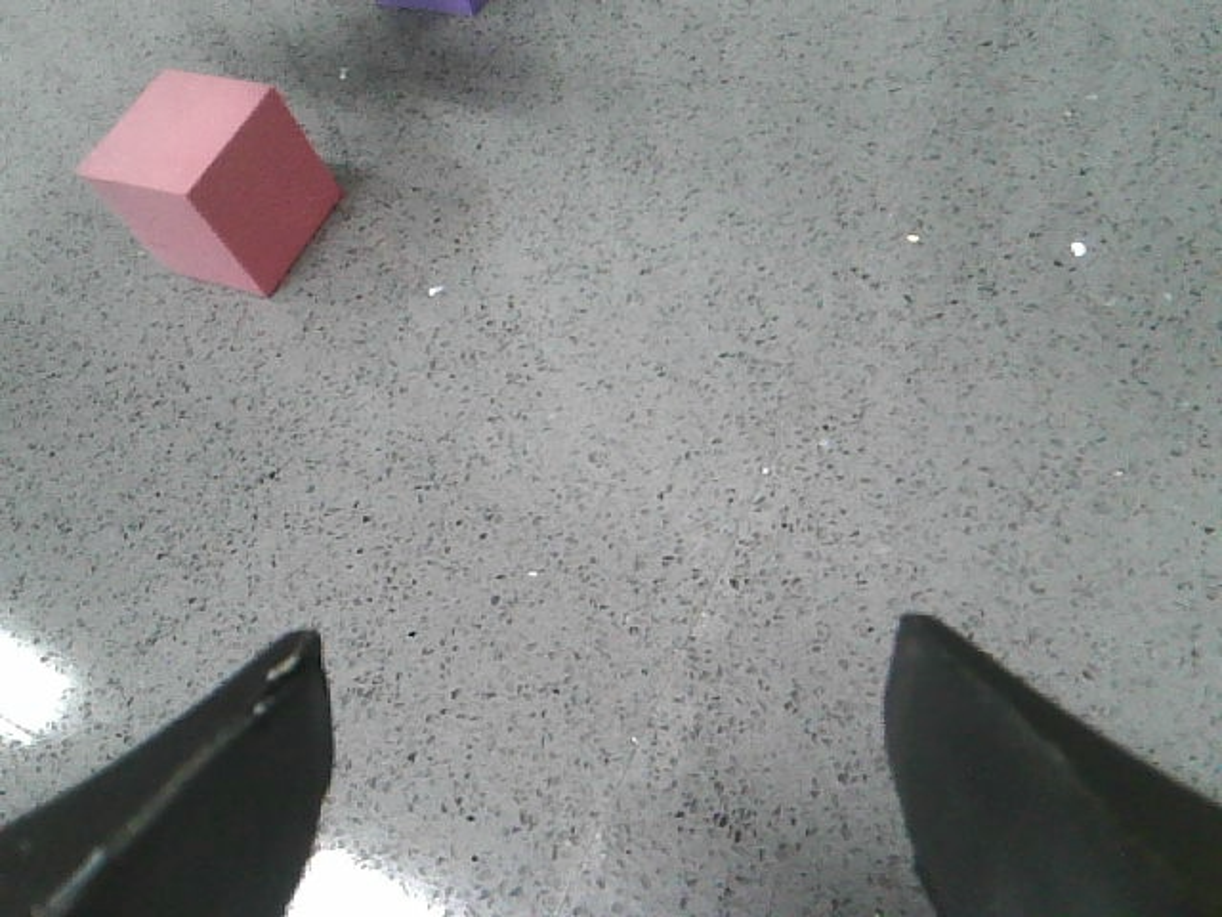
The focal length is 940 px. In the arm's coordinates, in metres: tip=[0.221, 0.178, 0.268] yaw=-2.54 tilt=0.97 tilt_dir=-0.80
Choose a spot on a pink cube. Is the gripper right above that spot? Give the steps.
Pink cube: at (210, 170)
Where the gripper would land: (775, 889)
Gap right in the picture ≈ -0.171 m
Gap up in the picture ≈ 0.237 m
Picture right, in the arm's axes = (cos(yaw), sin(yaw)) = (cos(-2.54), sin(-2.54)) = (-0.824, -0.566)
Picture up, in the arm's axes = (-sin(yaw), cos(yaw)) = (0.566, -0.824)
Move = gap right · picture right + gap up · picture up = -0.171 · (-0.824, -0.566) + 0.237 · (0.566, -0.824) = (0.275, -0.099) m
Target = tip + move = (0.221, 0.178) + (0.275, -0.099) = (0.496, 0.079) m
Length of the move = √(0.275² + (-0.099)²) = 0.292 m
Lined up (within 0.02 m)? 0.292 ≥ 0.02, so no
